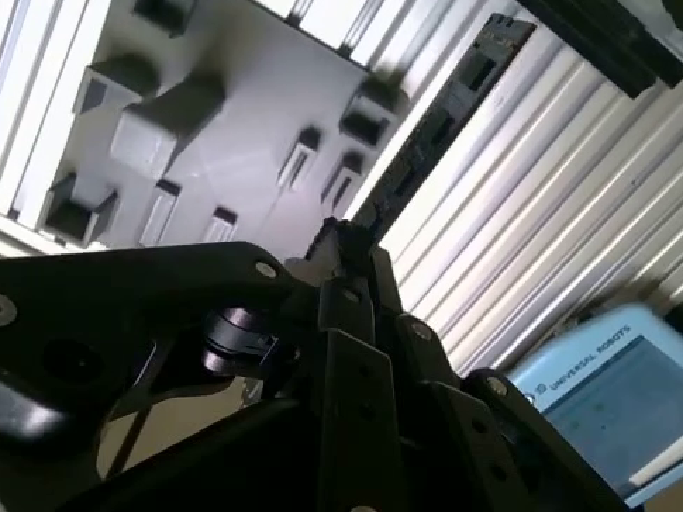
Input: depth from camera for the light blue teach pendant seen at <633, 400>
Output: 18.8 in
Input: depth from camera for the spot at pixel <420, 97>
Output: 15.8 in
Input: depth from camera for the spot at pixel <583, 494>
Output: 3.5 in
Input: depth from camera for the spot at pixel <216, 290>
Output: 3.8 in
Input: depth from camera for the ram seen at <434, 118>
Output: 5.9 in
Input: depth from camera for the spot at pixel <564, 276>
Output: 18.3 in
